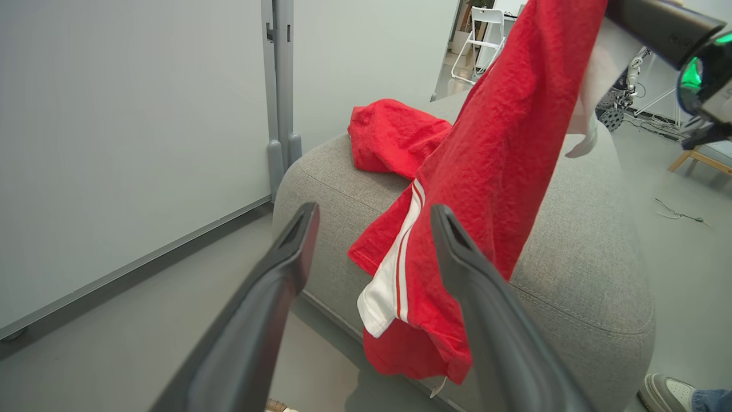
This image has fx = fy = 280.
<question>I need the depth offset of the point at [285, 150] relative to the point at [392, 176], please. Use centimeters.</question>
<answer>35.7</answer>
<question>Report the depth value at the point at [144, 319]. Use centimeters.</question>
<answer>51.9</answer>
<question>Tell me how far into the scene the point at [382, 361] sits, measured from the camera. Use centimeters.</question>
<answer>30.5</answer>
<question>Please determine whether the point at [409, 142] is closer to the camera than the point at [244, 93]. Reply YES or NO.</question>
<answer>YES</answer>
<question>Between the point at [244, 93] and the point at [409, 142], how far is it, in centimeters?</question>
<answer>41.2</answer>
